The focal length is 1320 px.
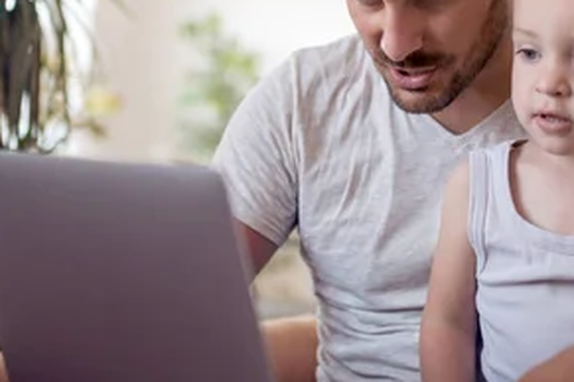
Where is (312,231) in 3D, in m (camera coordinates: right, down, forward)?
(0.03, 0.05, 1.67)

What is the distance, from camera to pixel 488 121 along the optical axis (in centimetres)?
161

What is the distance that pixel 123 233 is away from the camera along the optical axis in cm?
99

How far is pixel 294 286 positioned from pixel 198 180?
6.27 meters

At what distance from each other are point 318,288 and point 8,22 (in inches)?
47.7

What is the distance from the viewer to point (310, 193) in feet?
5.49

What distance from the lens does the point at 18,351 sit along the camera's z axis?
1.22m

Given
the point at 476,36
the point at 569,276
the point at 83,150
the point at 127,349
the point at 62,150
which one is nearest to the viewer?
the point at 127,349

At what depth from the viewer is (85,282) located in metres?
1.06

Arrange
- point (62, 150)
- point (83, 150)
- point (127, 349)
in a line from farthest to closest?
point (83, 150) > point (62, 150) > point (127, 349)

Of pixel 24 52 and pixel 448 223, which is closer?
pixel 448 223

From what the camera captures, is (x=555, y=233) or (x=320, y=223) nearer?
(x=555, y=233)

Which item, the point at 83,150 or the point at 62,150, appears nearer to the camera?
the point at 62,150

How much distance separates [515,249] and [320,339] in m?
0.46

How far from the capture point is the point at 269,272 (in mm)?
6878

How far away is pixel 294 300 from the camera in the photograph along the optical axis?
22.0ft

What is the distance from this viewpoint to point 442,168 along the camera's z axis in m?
1.62

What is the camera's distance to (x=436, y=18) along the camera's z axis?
1557mm

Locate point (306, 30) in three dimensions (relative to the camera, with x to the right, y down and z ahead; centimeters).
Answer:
(11, -91, 742)

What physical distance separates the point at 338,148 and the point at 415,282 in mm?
203

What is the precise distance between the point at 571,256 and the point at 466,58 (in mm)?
339

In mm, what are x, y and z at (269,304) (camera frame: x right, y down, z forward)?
(-80, 523, 6120)

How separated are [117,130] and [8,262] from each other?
249 inches
